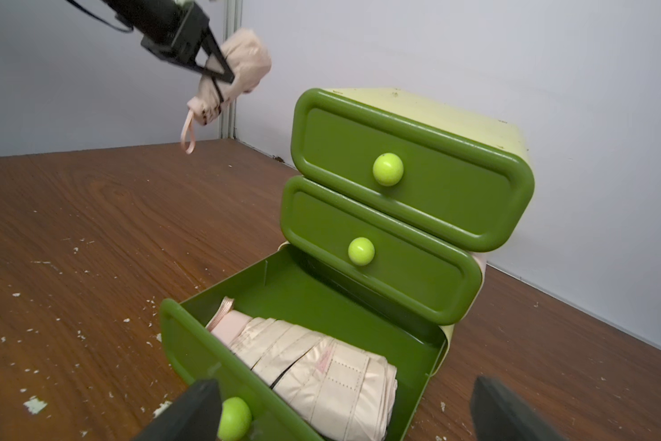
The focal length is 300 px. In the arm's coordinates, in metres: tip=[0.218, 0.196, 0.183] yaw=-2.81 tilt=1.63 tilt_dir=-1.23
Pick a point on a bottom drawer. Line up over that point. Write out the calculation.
Bottom drawer: at (189, 351)
Spot straight below the gripper: below the image
Error right in the image ≈ -0.094 m
Error up in the image ≈ 0.115 m
Image right, in the arm's axes = (cos(yaw), sin(yaw)) = (cos(-2.81), sin(-2.81)) = (-0.946, -0.326)
Image up, in the arm's axes = (-sin(yaw), cos(yaw)) = (0.326, -0.946)
Move = error right × image right + error up × image up = -0.094 × (-0.946, -0.326) + 0.115 × (0.326, -0.946) = (0.126, -0.078) m
Goal = tip + move = (0.218, 0.196) + (0.126, -0.078) = (0.344, 0.118) m
Length of the move = √(0.126² + (-0.078)²) = 0.148 m
Lined up before the move (within 0.02 m)? 0.148 ≥ 0.02, so no
